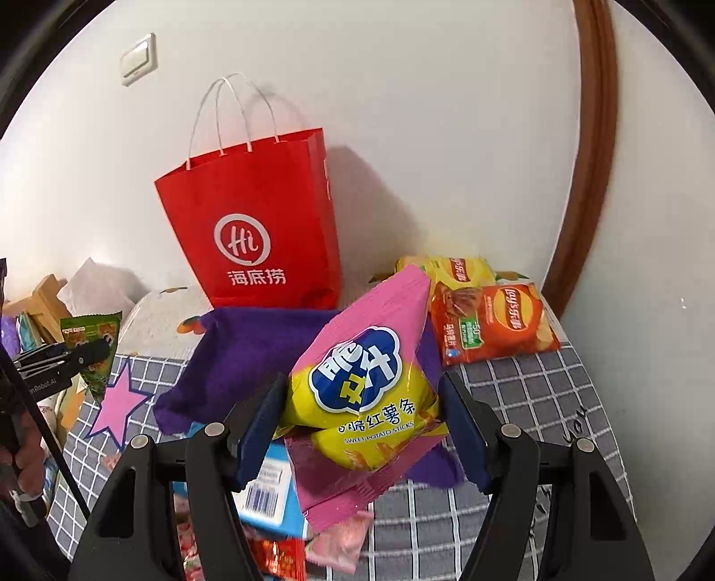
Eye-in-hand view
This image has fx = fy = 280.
Question: The spot at (466, 336) is it farther from camera than the blue box at (267, 487)? Yes or no?
Answer: yes

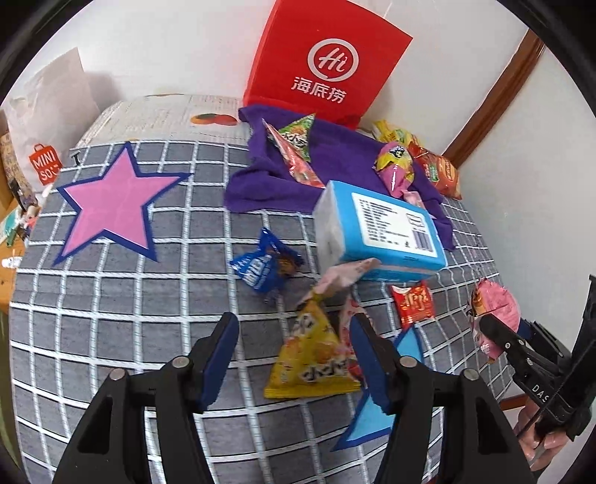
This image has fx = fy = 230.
Question: The spot at (304, 327) is it farther from camera than the purple cloth at (335, 164)? Yes or no?
Answer: no

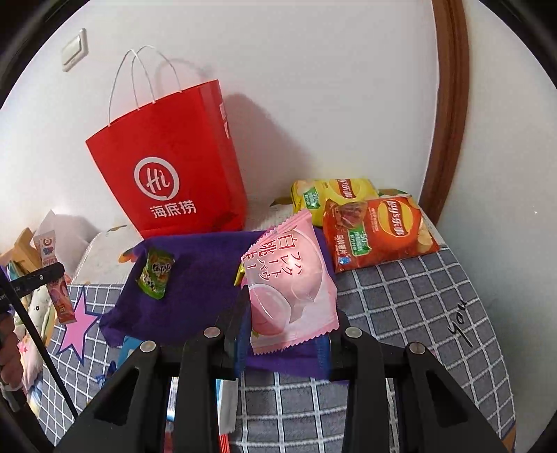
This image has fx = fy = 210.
Question: The flat pink snack pouch at (290, 279) is it farther from camera than the spot at (401, 221)? Yes or no?
Answer: no

